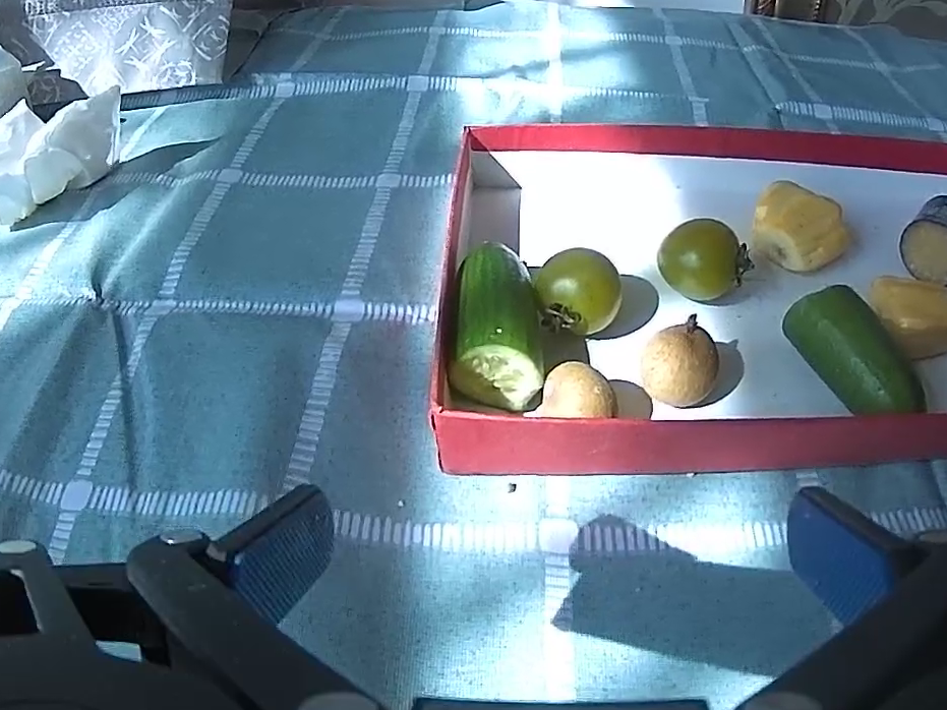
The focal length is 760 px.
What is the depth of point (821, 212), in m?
0.339
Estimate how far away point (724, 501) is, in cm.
25.2
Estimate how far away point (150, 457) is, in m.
0.246
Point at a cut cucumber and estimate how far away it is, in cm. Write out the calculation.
Pixel: (496, 364)
Edges: (455, 322), (540, 331)
Size in pixels = sqrt((540 - 455)^2 + (331 - 322)^2) = 85 px
Actual size ≈ 3.0 cm
Distance = focal length * actual size / size in pixels = 760 * 3.0 / 85 = 26.8 cm
